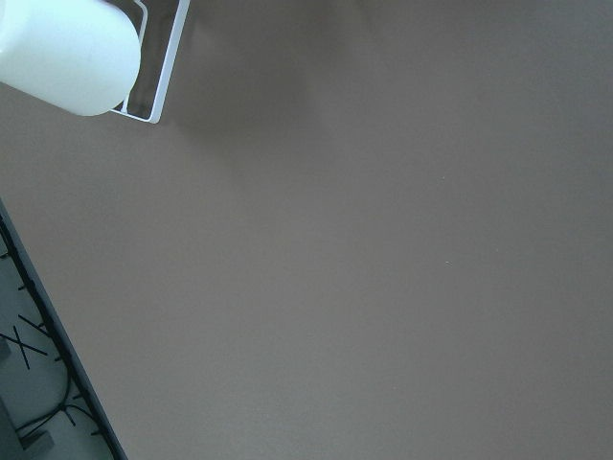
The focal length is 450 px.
Please report the distance between the lens and the spot at pixel (132, 415). In millimeters, please. -> 410 mm
Which is closer to where the photo was taken from, the spot at pixel (143, 268) or the spot at pixel (598, 229)? -> The spot at pixel (598, 229)
is the spot at pixel (61, 314) nearer to camera compared to the spot at pixel (489, 33)
Yes or no? -> No
